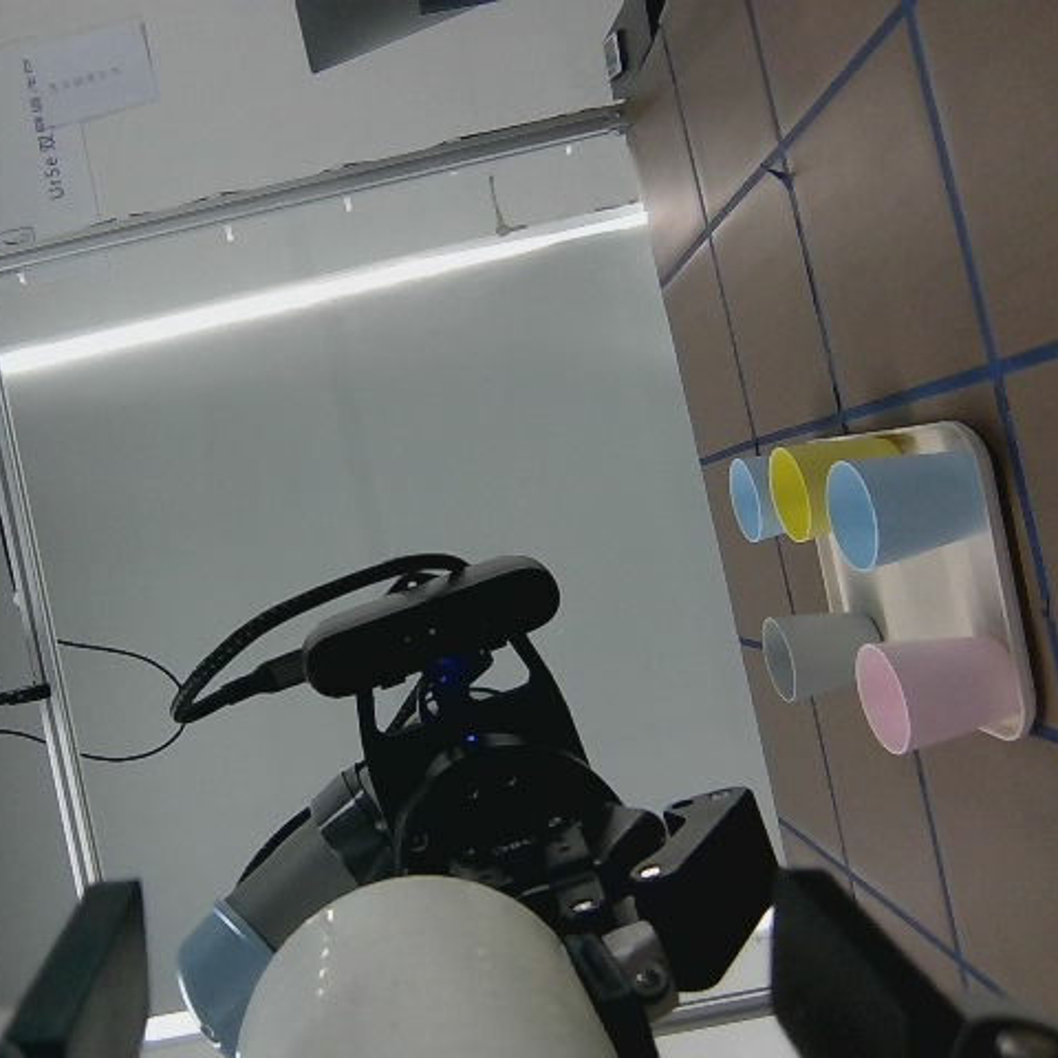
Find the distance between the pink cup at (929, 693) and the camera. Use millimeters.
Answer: 672 millimeters
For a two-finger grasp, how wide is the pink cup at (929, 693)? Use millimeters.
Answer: 64 millimeters
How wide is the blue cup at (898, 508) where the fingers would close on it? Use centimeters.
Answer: 6.5 centimeters
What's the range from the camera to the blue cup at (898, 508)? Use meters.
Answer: 0.659 meters
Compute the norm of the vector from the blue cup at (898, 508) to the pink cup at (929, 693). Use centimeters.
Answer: 12.5 centimeters
